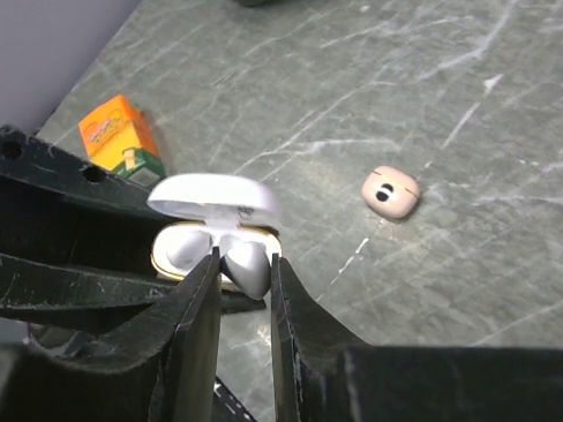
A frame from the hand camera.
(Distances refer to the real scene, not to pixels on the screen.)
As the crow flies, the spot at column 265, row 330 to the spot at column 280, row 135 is 47cm.
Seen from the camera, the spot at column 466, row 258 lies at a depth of 43cm.
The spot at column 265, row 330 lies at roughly 8cm from the camera.
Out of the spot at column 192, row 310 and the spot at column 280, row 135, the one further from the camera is the spot at column 280, row 135.
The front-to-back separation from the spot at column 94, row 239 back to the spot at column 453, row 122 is 26cm.
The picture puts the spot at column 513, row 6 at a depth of 48cm.
